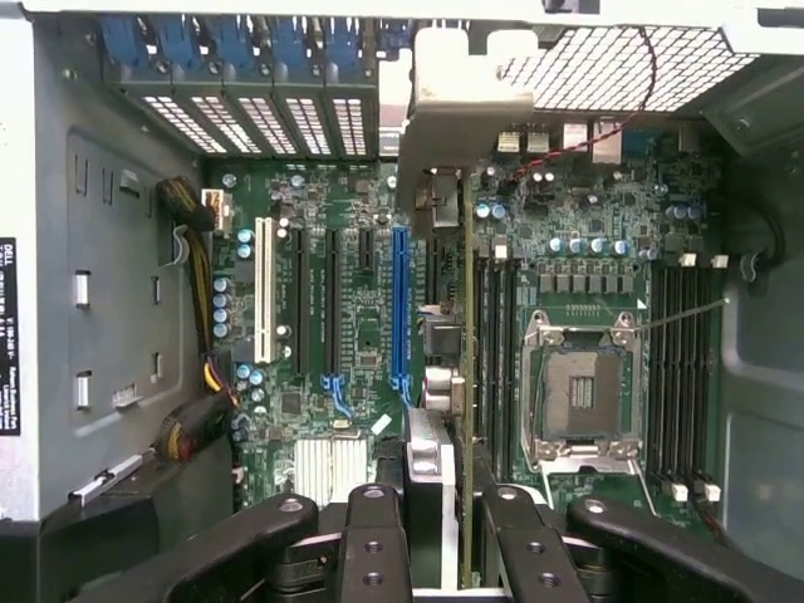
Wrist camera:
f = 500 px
(1) Which side of the frame should the arm head for if it wants to avoid the CPU socket: right or left?
Solution: left
(2) Pushing the CPU socket from its right side in the image, would it travel toward the middle or the edge of the photo?
Solution: the middle
